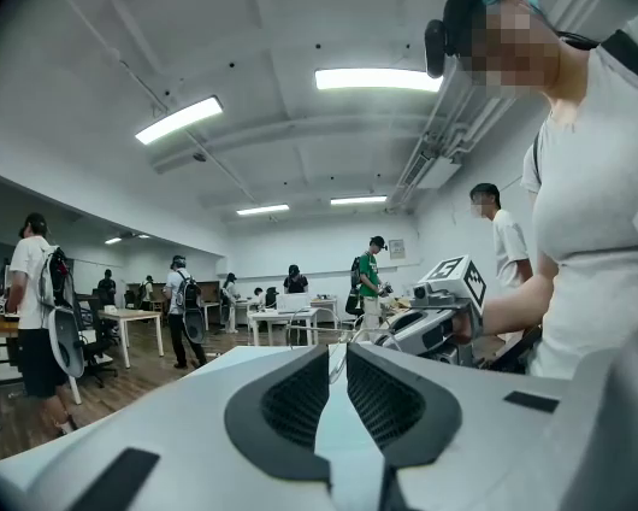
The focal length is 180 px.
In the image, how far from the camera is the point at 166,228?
2.995m

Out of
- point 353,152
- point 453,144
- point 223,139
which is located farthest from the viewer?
point 353,152

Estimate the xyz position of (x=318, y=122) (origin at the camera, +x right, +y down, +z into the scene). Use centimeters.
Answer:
(-3.8, -199.0, 236.7)

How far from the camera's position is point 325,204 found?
4.744 meters

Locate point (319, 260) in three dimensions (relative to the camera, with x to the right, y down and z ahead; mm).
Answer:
(15, 142, 4770)

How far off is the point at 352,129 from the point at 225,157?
228.9cm

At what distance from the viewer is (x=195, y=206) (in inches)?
149.41

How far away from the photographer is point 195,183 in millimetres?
3481

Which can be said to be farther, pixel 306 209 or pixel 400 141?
pixel 306 209

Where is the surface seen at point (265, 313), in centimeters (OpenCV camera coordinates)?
(-73.9, 79.6, 238.8)

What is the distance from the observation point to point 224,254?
4.850 m

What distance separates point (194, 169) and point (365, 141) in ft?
10.721

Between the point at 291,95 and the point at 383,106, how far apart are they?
4.336ft

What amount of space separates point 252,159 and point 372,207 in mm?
3184

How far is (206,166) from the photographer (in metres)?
3.042

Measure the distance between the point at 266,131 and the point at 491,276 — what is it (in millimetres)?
4255

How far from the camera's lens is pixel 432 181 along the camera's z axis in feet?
9.746

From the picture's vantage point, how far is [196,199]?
12.551ft

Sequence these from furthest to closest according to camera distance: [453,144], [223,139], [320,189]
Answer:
[320,189], [223,139], [453,144]

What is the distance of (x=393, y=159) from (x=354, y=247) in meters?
2.377

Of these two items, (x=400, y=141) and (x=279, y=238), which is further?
(x=279, y=238)

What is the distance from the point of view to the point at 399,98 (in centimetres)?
195.8

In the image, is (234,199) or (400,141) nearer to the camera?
(400,141)
